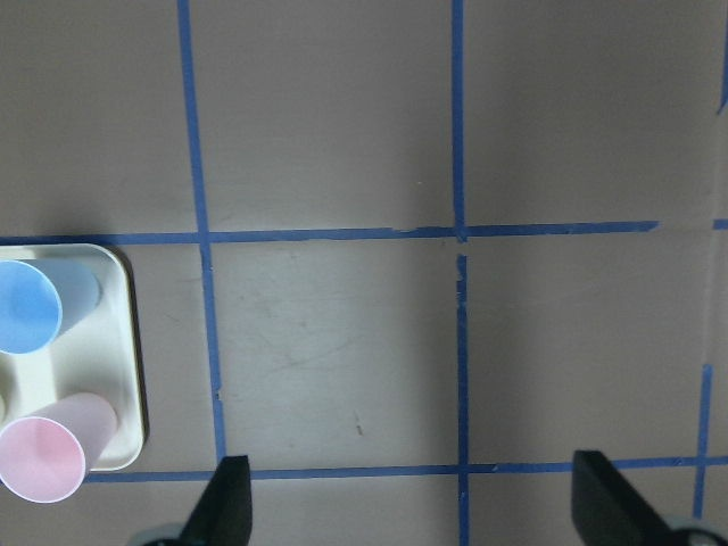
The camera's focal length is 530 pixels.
Please compare point (587, 247) and point (13, 330) and say which is nearer to the camera. Out of point (587, 247) and point (13, 330), closest to the camera is point (13, 330).
Tell me the distance between point (276, 327) and point (199, 216). In the real scene, point (276, 327) and point (199, 216) are separated by 12.5 centimeters, point to point.
Guess how far point (397, 67) is from the lens. The depth at point (397, 67) is 46.5 centimeters.
Find the distance between point (587, 247) and point (509, 456). The distance separating point (587, 247) and point (509, 456) is roughly 22.1 centimeters.
Using depth, how far is point (248, 253) from point (397, 67)? As the crow flies, point (248, 253) to point (397, 67) is 21.3 centimeters.
how far away is point (276, 327) from the camera in this shot Seen from the camera, point (276, 327) lies at a depth of 50.8 centimeters.
Work out how far point (509, 456) is from the camera's viewpoint. Measured from the camera, point (509, 456) is 53.5 centimeters away.
